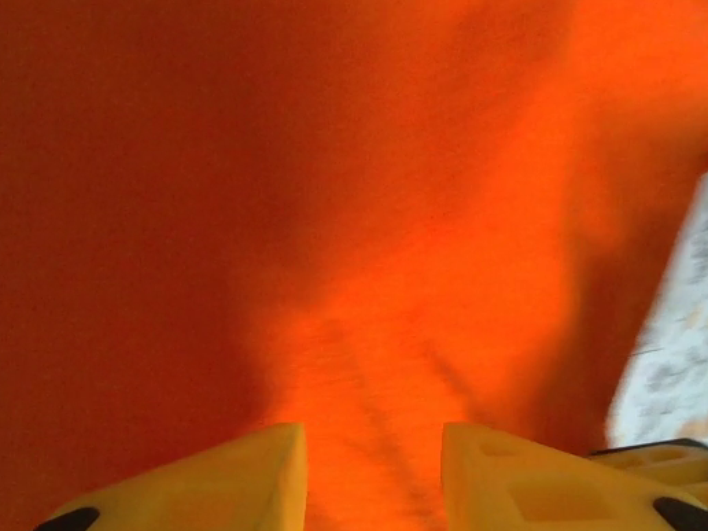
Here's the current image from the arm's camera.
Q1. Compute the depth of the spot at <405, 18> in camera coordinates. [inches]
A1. The spot at <405, 18> sits about 4.5 in away.

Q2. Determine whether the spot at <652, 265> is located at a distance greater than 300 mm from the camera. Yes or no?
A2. No.

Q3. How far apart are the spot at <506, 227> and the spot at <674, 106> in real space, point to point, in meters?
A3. Straight line: 0.086 m.

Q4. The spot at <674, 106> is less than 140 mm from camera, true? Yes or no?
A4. No.

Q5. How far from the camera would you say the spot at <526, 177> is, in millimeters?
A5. I'd say 158 mm.

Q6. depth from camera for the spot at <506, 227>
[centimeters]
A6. That's 16.0 cm.

